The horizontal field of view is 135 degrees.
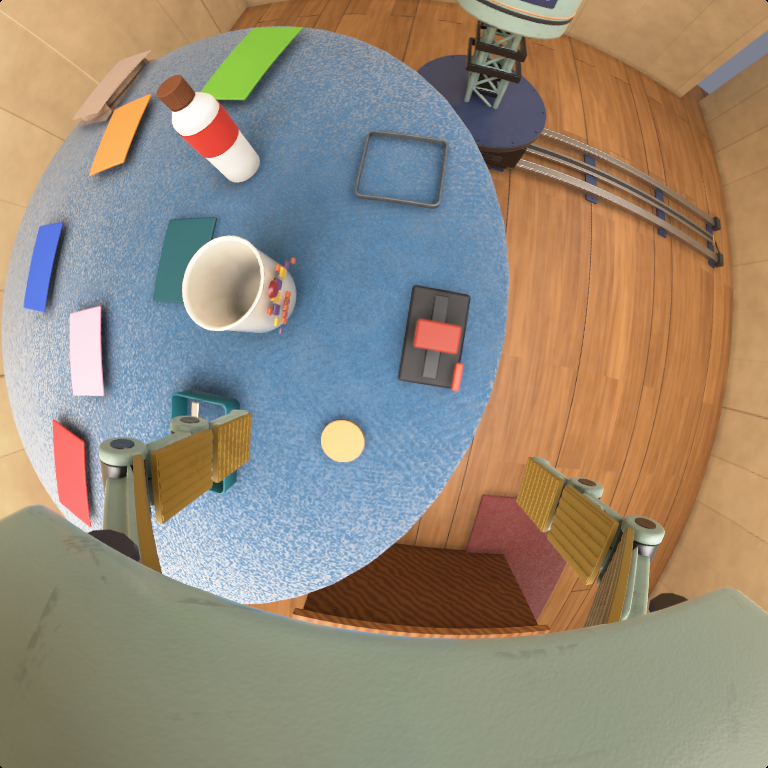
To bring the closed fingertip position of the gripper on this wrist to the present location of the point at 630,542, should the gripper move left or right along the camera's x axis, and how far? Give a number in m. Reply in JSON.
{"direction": "right", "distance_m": 0.086}

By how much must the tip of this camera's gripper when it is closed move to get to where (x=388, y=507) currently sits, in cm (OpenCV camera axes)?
(0.4, 13.4, 26.4)

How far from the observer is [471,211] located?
40.5cm

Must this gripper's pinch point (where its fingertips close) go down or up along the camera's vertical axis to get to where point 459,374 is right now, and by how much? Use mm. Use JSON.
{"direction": "up", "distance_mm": 60}

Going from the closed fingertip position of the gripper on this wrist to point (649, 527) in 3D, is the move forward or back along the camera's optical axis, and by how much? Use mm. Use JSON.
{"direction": "back", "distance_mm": 102}

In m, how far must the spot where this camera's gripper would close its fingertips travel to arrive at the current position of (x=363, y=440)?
0.248

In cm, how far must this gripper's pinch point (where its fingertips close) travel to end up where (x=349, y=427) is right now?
24.8

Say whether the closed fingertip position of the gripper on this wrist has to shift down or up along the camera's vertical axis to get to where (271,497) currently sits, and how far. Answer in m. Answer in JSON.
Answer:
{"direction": "down", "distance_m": 0.127}

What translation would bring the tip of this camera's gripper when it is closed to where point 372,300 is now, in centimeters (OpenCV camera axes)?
(-1.8, -15.9, 23.0)

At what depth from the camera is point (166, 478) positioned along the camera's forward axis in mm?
108

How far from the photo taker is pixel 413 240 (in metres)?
0.413

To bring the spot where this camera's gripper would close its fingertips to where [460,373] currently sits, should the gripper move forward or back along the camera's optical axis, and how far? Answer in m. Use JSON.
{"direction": "forward", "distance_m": 0.213}

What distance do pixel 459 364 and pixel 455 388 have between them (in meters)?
0.031

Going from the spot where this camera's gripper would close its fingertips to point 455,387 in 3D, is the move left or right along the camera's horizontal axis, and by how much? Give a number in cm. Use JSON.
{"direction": "right", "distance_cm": 8.9}

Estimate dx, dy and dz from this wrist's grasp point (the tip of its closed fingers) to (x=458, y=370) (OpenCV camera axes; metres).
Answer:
(0.092, -0.065, 0.213)

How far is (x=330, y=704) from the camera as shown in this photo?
0.054 ft

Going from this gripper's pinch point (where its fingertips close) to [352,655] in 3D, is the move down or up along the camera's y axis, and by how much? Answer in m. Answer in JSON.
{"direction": "up", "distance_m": 0.023}

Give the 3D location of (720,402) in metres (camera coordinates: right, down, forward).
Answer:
(1.883, 0.104, 1.128)
